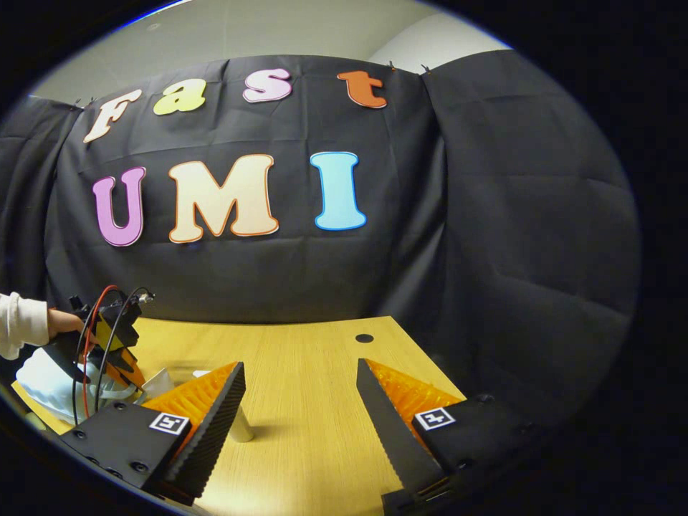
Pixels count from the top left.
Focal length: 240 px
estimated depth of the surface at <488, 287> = 76.0 centimetres
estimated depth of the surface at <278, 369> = 48.8 centimetres
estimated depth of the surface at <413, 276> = 88.3 centimetres
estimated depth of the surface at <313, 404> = 37.7 centimetres
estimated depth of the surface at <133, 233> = 53.6 centimetres
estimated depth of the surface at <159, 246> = 58.4 centimetres
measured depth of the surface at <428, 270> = 90.5 centimetres
